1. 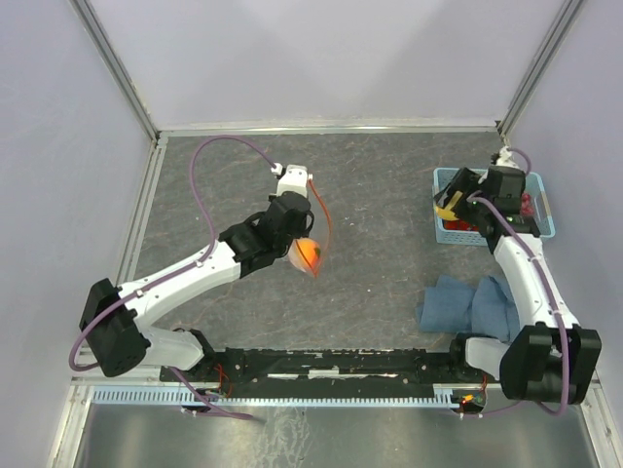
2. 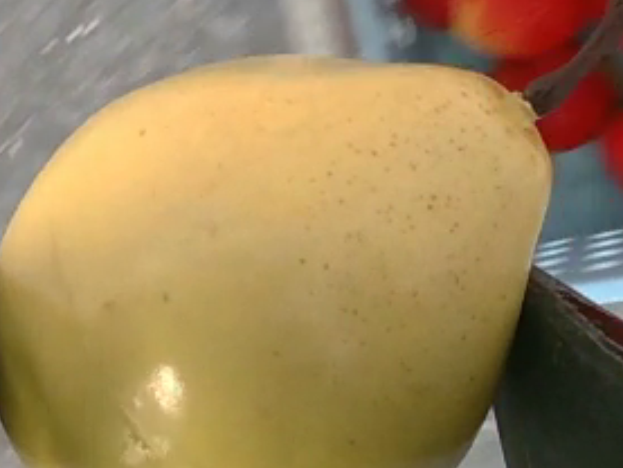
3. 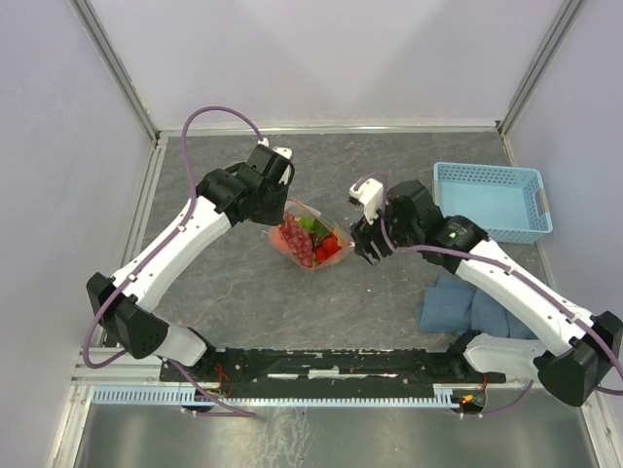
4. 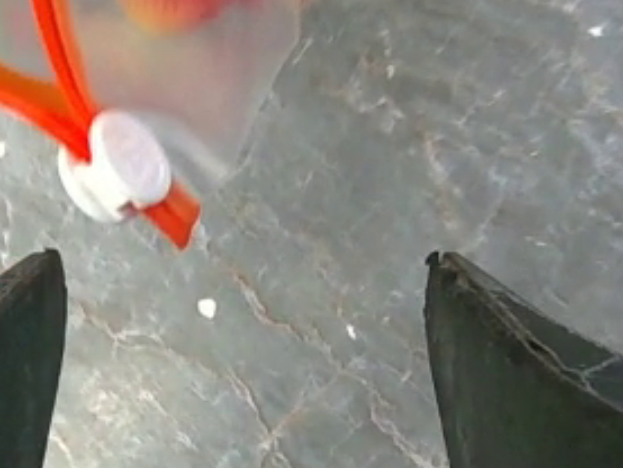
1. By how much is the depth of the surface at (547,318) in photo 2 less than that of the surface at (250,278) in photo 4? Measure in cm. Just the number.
21.1
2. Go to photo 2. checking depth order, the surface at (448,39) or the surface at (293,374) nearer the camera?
surface at (293,374)
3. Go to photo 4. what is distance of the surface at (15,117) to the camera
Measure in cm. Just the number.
31.7
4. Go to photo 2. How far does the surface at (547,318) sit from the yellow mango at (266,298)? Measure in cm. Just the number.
4.1
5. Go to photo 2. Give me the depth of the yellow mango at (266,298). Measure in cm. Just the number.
10.4
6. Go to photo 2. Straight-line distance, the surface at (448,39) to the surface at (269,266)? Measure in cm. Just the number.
19.5
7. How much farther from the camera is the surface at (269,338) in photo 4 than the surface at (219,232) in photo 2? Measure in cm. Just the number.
23.0
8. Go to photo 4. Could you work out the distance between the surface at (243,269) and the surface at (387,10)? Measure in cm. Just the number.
11.0
